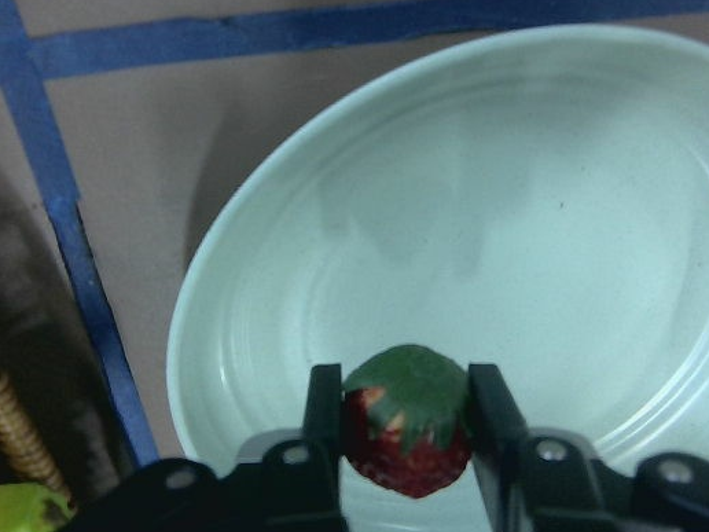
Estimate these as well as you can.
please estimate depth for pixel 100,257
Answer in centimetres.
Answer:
17.6 cm
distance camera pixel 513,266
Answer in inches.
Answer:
7.4 in
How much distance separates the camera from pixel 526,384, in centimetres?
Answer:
21.7 cm
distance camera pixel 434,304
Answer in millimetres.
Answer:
192 mm
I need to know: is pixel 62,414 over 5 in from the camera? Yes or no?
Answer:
yes
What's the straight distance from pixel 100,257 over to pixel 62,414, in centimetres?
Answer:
6.2 cm
